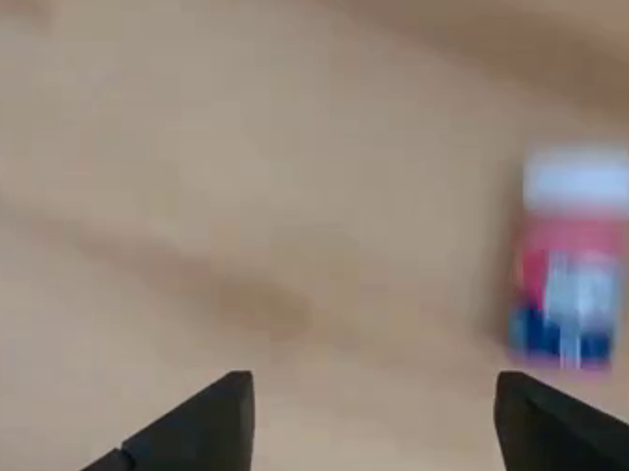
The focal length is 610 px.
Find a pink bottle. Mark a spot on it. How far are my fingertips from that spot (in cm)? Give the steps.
Where the fingertips would meet: at (382, 392), depth: about 10.9 cm
Pink bottle: at (579, 177), depth: about 21.3 cm
Ahead = object depth - fingertip depth = 21.3 - 10.9 = 10.4 cm
Right of the fingertips: about 8.0 cm
Down from the fingertips: about -5.8 cm
Total distance = sqrt(ahead^2 + right^2 + down^2) = sqrt(10.4^2 + 8.0^2 + (-5.8)^2) = 14.3 cm
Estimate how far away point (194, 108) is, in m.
0.239
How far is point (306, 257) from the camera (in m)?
0.245
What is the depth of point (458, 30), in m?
0.238
